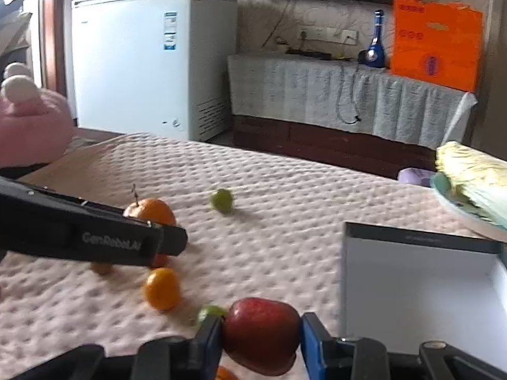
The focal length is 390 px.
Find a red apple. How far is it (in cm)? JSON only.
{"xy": [262, 332], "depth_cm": 12.4}
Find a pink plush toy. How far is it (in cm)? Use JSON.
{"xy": [20, 126], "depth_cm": 46.7}
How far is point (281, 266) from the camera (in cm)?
36.7
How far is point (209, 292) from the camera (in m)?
0.329
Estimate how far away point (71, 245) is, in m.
0.137
